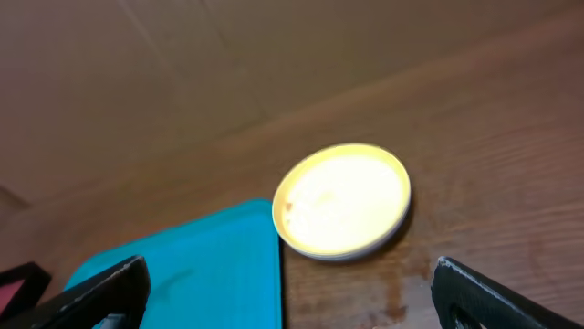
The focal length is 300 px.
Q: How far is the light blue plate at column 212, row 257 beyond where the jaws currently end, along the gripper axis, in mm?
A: Looks like 270 millimeters.
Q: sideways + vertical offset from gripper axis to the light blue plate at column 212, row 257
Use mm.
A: It's 117 millimeters to the left and 239 millimeters down in the gripper's frame.
